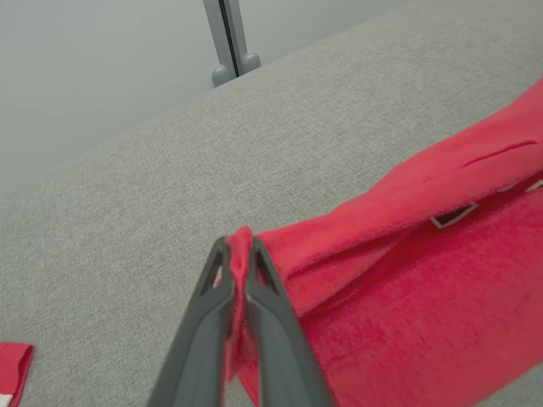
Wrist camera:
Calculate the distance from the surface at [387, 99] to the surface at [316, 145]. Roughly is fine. ~79 mm
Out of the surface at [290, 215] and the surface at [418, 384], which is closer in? the surface at [418, 384]
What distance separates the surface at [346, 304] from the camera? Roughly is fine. ~159 mm
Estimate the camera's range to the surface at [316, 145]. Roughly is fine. ~253 mm
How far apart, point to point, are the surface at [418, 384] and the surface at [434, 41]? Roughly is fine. ~331 mm
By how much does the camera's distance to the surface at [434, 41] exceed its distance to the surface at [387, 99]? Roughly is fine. ~58 mm
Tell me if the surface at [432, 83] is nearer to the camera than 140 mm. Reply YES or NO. NO
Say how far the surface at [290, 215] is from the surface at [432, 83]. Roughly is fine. ~181 mm
